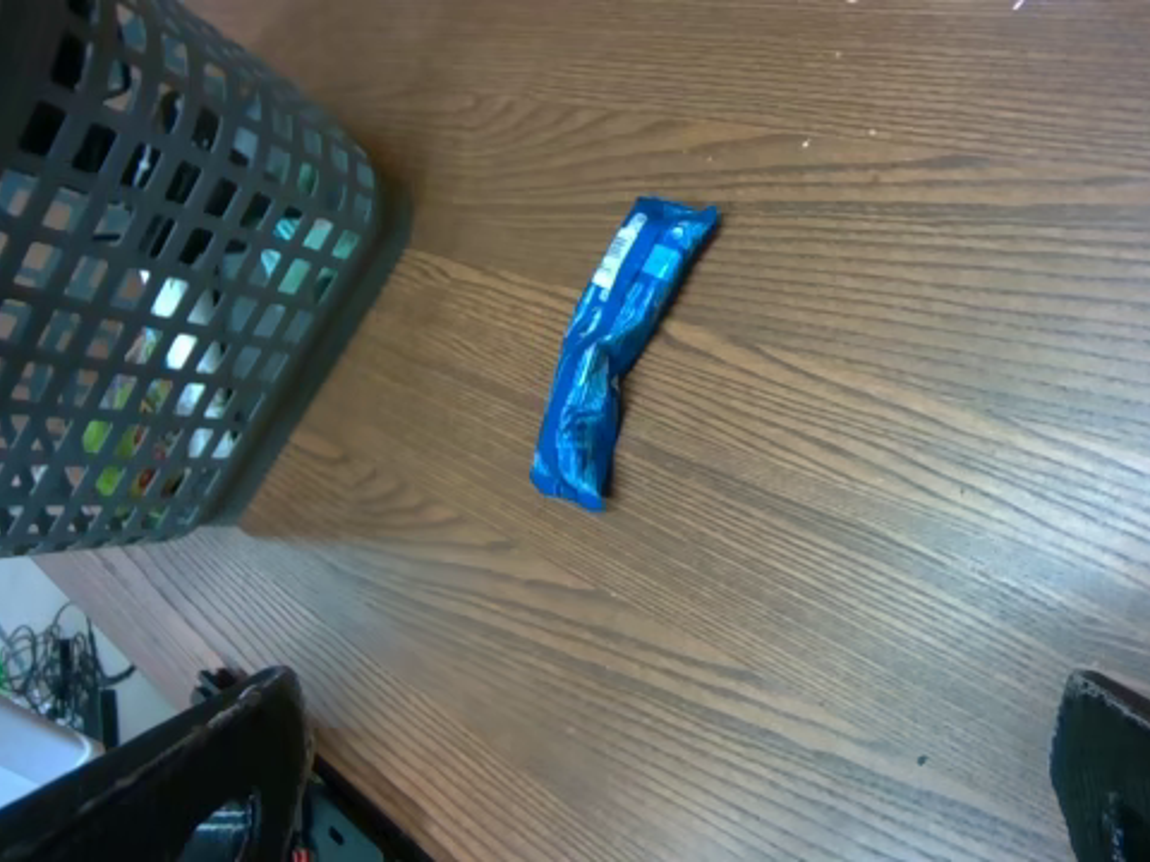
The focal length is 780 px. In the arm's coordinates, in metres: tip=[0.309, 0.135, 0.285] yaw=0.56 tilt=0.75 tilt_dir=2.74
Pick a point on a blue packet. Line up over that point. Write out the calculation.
Blue packet: at (664, 231)
Spot straight below the gripper: (987, 602)
Gap right in the picture ≈ -0.158 m
Gap up in the picture ≈ 0.202 m
Picture right, in the arm's axes = (cos(yaw), sin(yaw)) = (cos(0.56), sin(0.56)) = (0.847, 0.531)
Picture up, in the arm's axes = (-sin(yaw), cos(yaw)) = (-0.531, 0.847)
Move = gap right × picture right + gap up × picture up = -0.158 × (0.847, 0.531) + 0.202 × (-0.531, 0.847) = (-0.241, 0.087) m
New position = tip + move = (0.309, 0.135) + (-0.241, 0.087) = (0.068, 0.222) m
Length of the move = √((-0.241)² + 0.087²) = 0.256 m
Lined up to begin with (within 0.02 m)? 0.256 ≥ 0.02, so no
